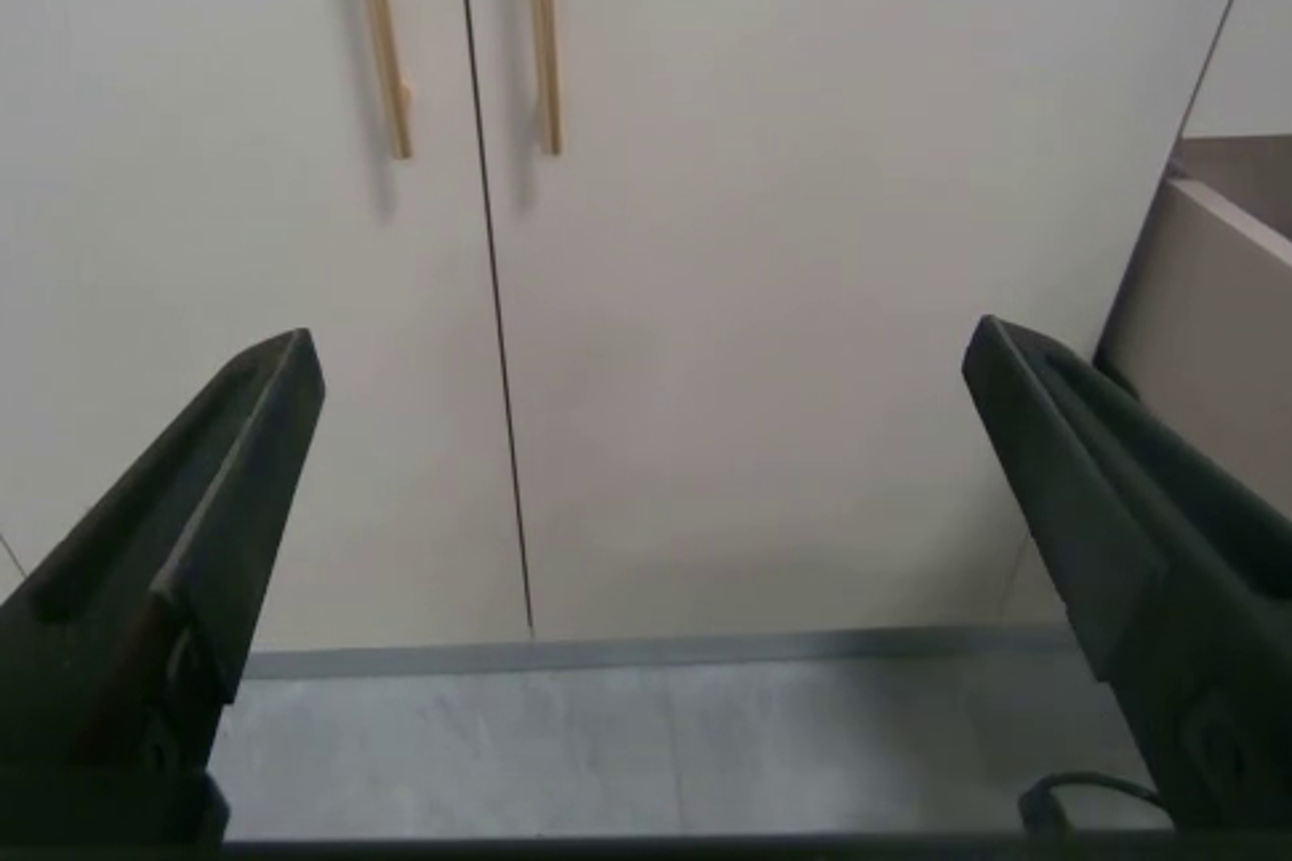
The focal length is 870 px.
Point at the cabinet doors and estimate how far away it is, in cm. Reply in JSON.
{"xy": [800, 249], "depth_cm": 54.0}
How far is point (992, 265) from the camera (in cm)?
54.9
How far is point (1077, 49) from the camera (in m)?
0.472
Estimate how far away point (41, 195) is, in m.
0.513
